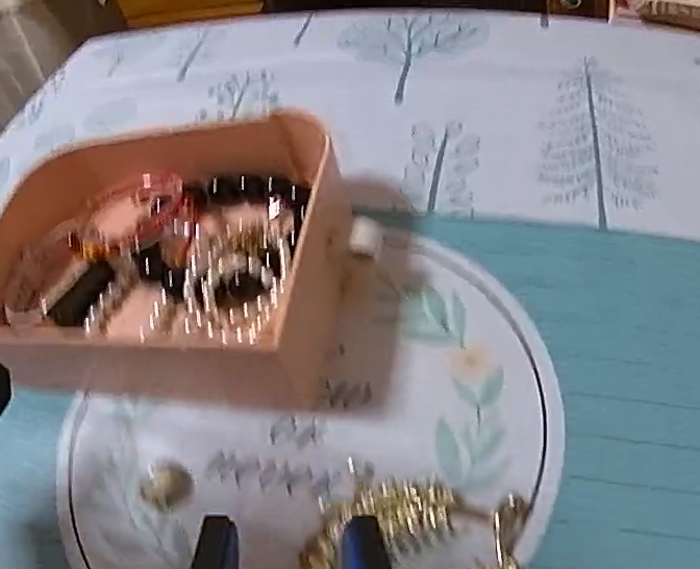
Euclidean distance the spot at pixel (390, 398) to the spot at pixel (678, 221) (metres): 0.160
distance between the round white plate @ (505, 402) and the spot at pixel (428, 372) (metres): 0.032
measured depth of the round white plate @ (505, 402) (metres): 0.228
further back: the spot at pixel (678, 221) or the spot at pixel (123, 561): spot at pixel (678, 221)
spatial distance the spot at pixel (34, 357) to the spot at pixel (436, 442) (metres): 0.169
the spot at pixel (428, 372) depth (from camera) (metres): 0.243
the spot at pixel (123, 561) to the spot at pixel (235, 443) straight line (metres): 0.064
